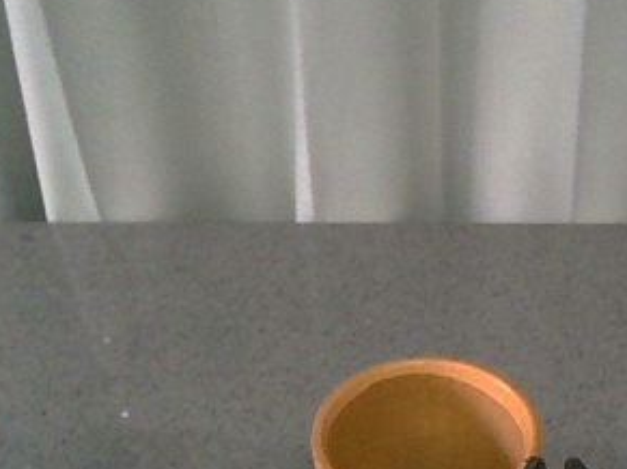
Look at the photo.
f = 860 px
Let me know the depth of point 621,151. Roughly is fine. Approximately 63 centimeters.
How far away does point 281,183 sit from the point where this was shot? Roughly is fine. Approximately 71 centimeters.
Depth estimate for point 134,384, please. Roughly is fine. Approximately 53 centimeters.
